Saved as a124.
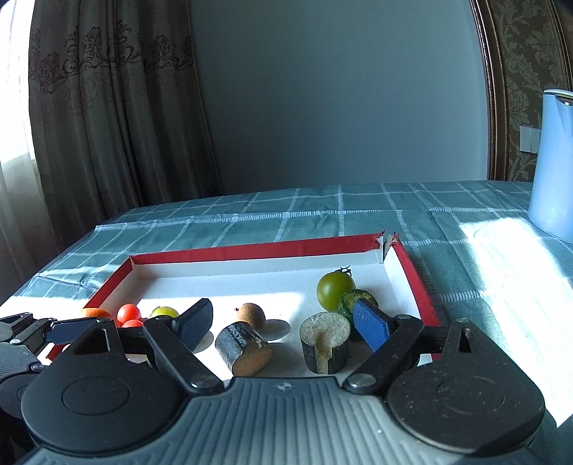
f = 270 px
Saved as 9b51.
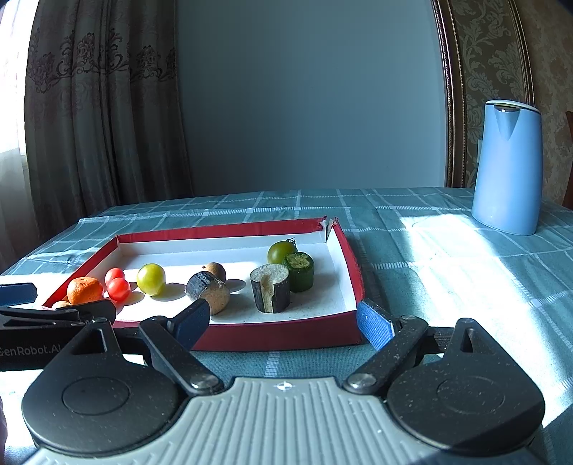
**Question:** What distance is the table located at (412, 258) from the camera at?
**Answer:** Roughly 11.8 inches

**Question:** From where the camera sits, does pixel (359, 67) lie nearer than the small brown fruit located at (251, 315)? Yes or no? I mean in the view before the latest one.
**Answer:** No

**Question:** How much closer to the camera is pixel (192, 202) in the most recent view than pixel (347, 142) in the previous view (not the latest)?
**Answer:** 14.8 inches

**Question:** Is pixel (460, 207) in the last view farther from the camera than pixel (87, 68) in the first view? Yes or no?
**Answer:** No

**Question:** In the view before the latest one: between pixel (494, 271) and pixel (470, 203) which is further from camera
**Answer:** Pixel (470, 203)

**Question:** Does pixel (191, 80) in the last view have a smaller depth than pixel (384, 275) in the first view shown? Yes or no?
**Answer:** No

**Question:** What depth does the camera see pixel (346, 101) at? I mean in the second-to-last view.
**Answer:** Roughly 36.3 inches

